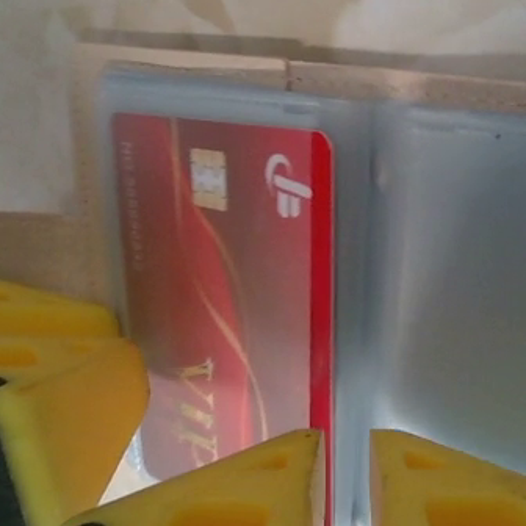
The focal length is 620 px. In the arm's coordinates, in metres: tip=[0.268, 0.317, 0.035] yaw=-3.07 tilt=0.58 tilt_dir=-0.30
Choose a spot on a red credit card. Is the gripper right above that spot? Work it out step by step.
Red credit card: at (224, 202)
Going straight down, the gripper lands at: (410, 395)
Gap right in the image ~ -0.036 m
Gap up in the image ~ 0.034 m
Image right, in the arm's axes = (cos(yaw), sin(yaw)) = (cos(-3.07), sin(-3.07)) = (-0.997, -0.072)
Image up, in the arm's axes = (-sin(yaw), cos(yaw)) = (0.072, -0.997)
Move = gap right * image right + gap up * image up = -0.036 * (-0.997, -0.072) + 0.034 * (0.072, -0.997) = (0.038, -0.031) m
Goal = tip + move = (0.268, 0.317) + (0.038, -0.031) = (0.306, 0.286) m
Distance to move = sqrt(0.038**2 + (-0.031)**2) = 0.049 m
Lined up (within 0.02 m)? 0.049 >= 0.02, so no
